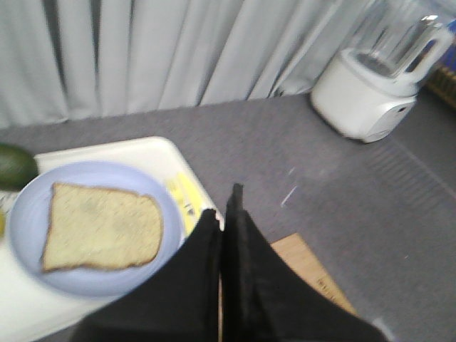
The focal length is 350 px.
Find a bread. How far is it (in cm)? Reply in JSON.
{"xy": [105, 228], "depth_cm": 45.2}
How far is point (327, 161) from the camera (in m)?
0.839
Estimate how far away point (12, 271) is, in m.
0.433
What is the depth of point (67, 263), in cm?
41.4
